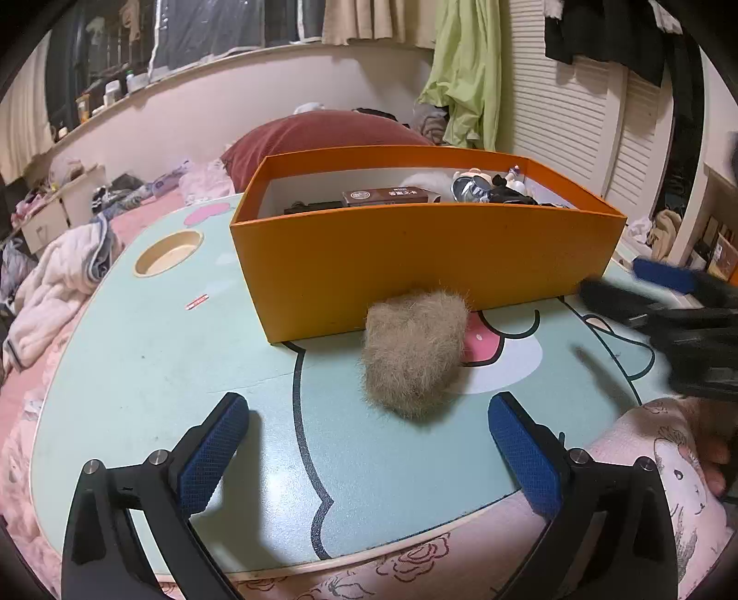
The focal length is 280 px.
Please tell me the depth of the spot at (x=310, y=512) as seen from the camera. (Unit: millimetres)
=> 86 millimetres
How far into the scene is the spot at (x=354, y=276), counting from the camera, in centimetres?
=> 12.6 centimetres
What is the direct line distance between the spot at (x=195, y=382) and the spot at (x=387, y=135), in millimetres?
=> 397 millimetres
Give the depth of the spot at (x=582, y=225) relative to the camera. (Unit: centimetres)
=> 12.8 centimetres
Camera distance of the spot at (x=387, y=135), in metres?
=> 0.360 metres
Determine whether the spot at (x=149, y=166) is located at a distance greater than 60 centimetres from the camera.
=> yes
